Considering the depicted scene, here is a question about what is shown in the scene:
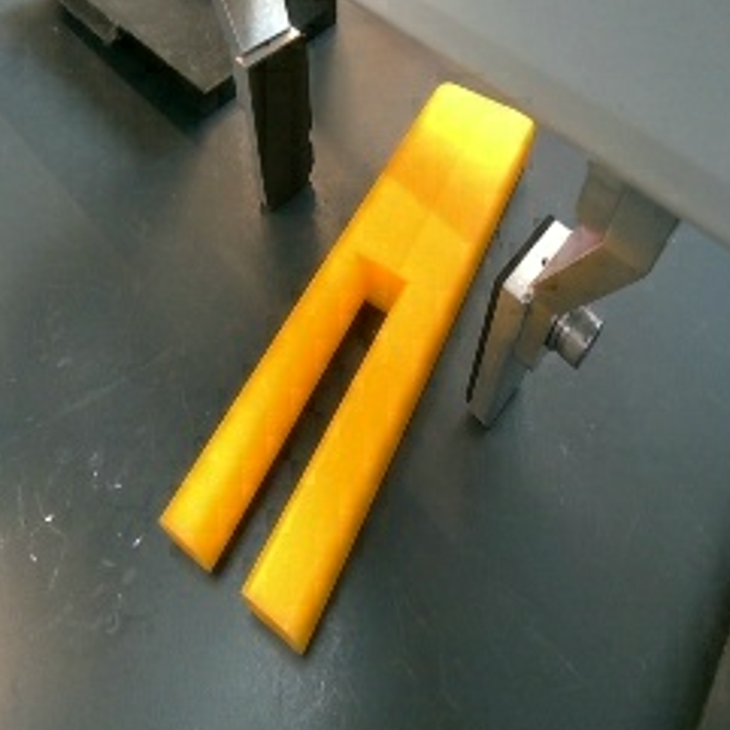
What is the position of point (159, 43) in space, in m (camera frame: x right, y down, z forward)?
(-0.088, -0.103, 0.198)

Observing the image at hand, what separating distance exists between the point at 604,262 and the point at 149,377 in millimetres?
118

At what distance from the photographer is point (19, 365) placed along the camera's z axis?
5.38 inches

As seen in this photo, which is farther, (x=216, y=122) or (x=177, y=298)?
(x=216, y=122)

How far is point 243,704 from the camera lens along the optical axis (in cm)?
10.1

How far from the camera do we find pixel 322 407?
0.133 m

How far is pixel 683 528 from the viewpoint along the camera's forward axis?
12.1cm

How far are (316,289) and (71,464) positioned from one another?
0.246 feet

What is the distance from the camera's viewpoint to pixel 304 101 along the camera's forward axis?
0.152 metres

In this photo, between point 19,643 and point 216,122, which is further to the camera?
point 216,122

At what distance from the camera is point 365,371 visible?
121mm

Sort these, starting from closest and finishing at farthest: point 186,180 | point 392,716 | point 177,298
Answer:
point 392,716 < point 177,298 < point 186,180

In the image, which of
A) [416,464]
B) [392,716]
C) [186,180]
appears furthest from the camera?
[186,180]

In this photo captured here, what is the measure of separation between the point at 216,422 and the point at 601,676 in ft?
0.345

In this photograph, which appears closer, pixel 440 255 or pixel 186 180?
pixel 440 255

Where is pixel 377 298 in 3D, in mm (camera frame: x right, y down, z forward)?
(4, -15, 142)

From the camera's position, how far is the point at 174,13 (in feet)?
0.686

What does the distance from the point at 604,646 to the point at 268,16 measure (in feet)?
0.503

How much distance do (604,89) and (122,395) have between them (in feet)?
0.422

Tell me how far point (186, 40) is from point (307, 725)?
20.1 cm

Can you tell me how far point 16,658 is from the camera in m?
0.104

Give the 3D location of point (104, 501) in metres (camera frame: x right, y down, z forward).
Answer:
(-0.067, 0.026, 0.120)

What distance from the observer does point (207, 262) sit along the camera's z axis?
155 millimetres
